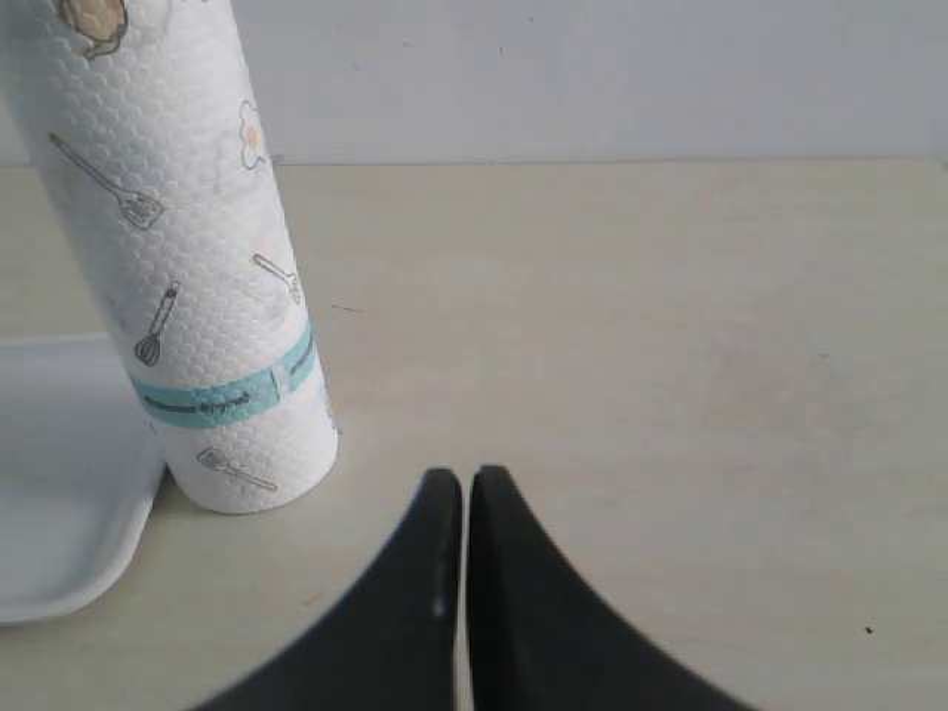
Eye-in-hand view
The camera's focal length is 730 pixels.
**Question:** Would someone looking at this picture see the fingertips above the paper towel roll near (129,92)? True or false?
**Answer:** false

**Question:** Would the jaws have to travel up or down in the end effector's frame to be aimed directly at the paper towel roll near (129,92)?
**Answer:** up

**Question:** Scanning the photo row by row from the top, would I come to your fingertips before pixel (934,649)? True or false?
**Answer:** true

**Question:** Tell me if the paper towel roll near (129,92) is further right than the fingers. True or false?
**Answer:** false

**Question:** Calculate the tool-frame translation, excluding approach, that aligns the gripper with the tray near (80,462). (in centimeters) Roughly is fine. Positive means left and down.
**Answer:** (20, 12)

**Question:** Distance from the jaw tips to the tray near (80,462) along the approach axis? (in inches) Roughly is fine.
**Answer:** 9

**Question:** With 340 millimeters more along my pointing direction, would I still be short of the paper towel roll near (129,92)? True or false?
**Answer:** false

